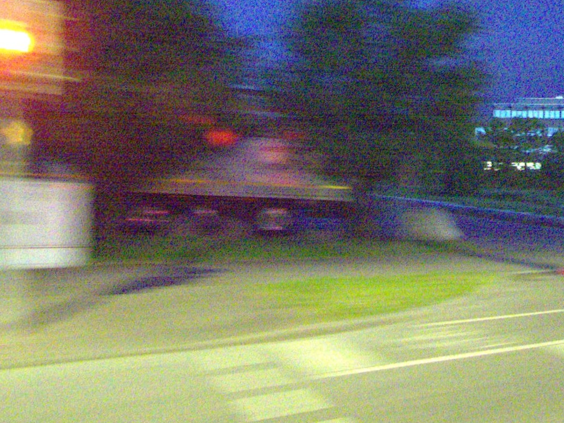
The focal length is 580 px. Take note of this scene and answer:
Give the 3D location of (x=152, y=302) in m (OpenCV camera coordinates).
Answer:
(-1.76, 1.22, 8.74)

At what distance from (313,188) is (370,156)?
392cm

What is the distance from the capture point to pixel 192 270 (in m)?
11.4

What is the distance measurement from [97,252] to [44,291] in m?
3.61

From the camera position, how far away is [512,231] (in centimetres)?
1939

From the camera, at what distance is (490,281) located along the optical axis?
9.87 meters

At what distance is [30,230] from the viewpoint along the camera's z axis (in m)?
10.5

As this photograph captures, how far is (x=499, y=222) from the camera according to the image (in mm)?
24928

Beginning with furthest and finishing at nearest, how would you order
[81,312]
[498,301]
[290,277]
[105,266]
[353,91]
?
[353,91], [105,266], [290,277], [498,301], [81,312]

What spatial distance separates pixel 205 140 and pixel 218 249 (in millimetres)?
2865

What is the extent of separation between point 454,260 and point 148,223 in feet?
27.4

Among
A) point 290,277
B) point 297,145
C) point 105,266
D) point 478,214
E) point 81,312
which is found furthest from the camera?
point 478,214

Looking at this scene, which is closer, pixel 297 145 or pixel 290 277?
pixel 290 277

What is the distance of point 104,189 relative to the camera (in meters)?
14.0

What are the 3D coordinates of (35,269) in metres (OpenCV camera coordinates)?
(-3.96, 0.92, 10.66)

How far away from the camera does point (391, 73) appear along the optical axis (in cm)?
1303

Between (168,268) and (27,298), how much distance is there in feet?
9.34

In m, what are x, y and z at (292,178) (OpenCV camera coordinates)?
(0.28, -0.78, 14.43)

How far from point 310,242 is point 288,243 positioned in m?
0.63

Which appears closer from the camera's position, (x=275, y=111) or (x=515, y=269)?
(x=515, y=269)

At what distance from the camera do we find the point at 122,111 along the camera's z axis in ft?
36.7

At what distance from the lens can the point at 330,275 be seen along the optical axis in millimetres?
10593

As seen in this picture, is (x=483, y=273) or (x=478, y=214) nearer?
(x=483, y=273)
